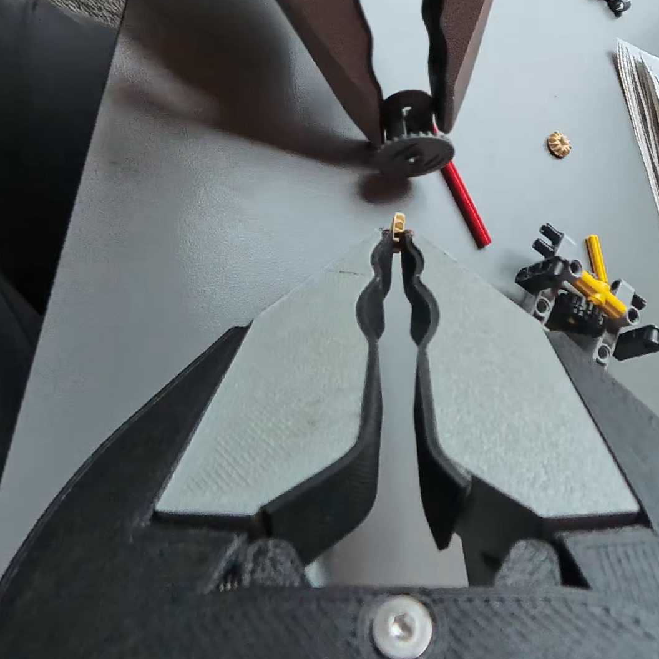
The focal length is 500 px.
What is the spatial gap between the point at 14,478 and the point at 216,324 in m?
0.058

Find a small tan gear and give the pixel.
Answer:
(397, 225)

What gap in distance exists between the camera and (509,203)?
0.670 feet

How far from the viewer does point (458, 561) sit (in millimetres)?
160

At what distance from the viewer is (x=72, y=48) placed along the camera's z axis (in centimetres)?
30.1

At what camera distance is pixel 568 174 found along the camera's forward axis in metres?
0.221

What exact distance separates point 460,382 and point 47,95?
0.982 feet

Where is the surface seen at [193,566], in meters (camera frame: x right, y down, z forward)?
(-0.015, 0.027, 0.064)

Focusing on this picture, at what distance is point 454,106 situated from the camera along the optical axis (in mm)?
170

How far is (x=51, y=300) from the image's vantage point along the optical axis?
14.3 centimetres

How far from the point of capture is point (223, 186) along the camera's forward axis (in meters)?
0.166

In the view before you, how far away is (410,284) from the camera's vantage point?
12.2 centimetres

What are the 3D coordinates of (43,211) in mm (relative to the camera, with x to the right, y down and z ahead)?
(-150, -66, 291)

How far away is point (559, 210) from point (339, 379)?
0.577 feet
